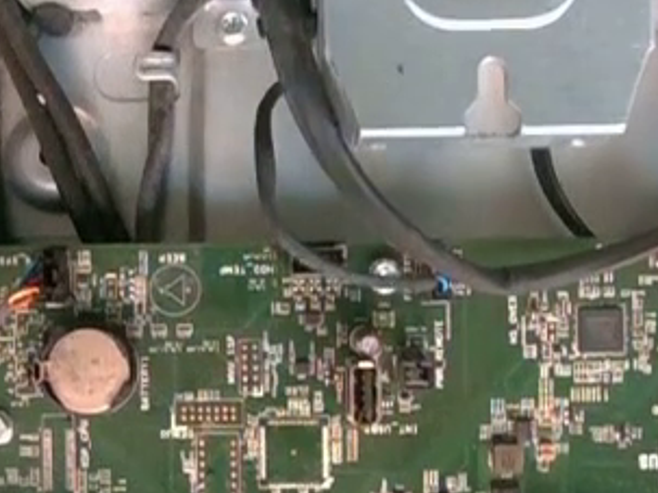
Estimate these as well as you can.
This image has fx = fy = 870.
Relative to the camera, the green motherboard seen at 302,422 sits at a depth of 8 inches.
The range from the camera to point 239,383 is 8 inches.
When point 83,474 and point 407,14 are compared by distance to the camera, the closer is point 407,14.
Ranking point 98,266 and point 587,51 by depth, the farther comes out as point 98,266.
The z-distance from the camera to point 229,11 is 9 inches.
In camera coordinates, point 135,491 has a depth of 8 inches.
